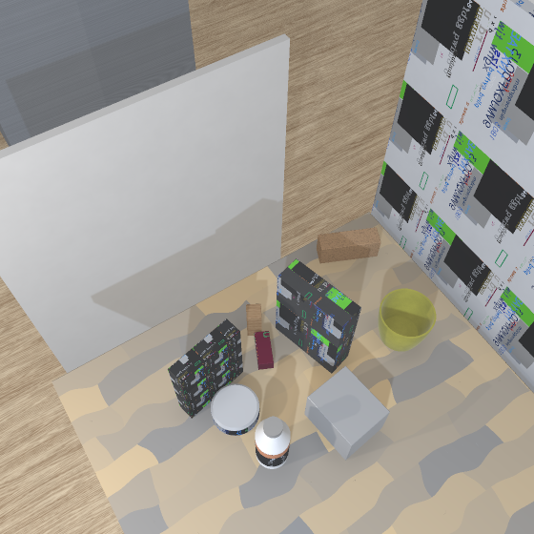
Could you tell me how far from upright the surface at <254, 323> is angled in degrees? 0°
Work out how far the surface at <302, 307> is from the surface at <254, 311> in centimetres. 12 centimeters
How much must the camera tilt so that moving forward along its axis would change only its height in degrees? 32°
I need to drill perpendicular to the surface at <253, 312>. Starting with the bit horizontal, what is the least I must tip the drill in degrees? 89°
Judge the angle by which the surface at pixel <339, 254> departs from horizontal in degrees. 90°
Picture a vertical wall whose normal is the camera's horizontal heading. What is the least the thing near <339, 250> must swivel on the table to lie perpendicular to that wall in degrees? 81°
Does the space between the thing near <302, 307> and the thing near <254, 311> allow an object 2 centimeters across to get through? yes
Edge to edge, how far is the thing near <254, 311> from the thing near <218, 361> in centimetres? 6 centimeters
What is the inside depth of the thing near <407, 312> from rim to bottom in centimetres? 8 centimeters
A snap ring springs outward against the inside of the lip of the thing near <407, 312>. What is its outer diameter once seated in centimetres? 10 centimeters
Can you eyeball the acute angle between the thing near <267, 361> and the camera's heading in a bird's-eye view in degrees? 8°
